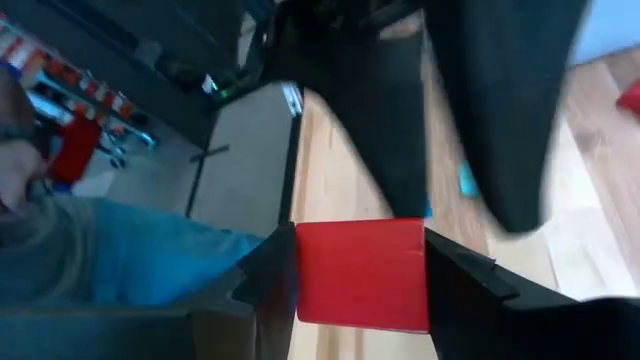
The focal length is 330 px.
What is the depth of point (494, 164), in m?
0.068
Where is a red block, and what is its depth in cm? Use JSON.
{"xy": [361, 256], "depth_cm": 9.2}
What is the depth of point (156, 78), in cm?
60.3
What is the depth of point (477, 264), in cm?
7.4
